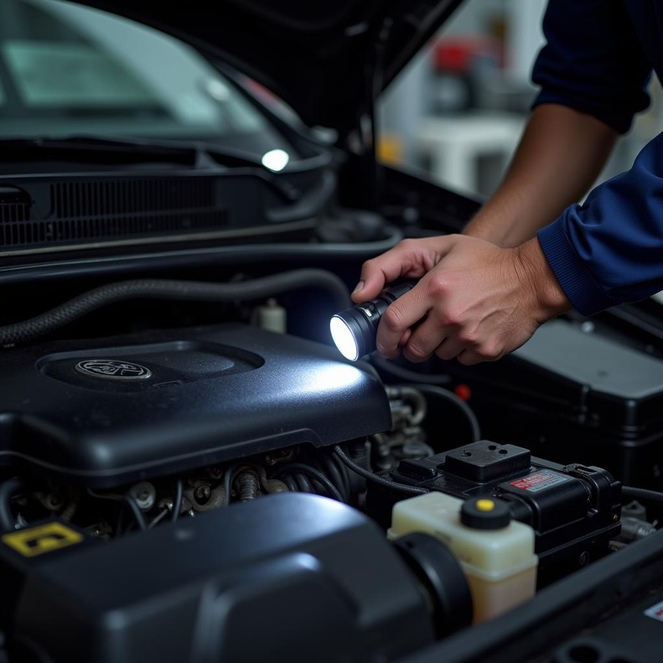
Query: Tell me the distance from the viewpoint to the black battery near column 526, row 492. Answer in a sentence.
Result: The depth is 1.22 m.
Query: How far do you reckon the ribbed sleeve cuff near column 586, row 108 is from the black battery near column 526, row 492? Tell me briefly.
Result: ~0.65 m
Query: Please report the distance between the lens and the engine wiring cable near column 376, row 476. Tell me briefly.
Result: Roughly 1.27 m.
